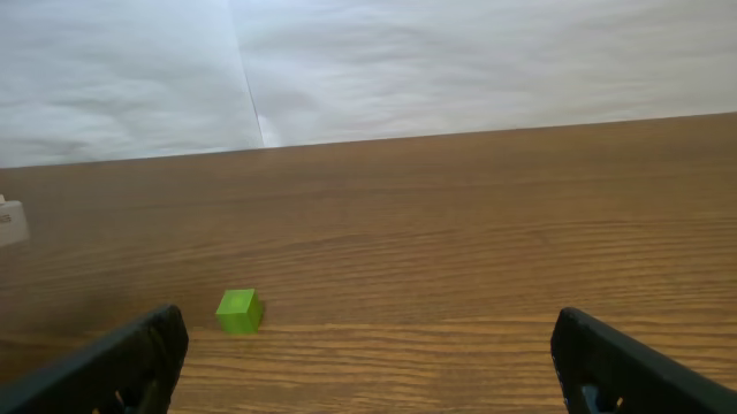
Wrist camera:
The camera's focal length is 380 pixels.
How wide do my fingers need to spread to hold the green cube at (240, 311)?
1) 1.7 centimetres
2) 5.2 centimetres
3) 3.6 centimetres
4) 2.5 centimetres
3
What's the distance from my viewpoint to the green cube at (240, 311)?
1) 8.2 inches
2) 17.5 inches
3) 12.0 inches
3
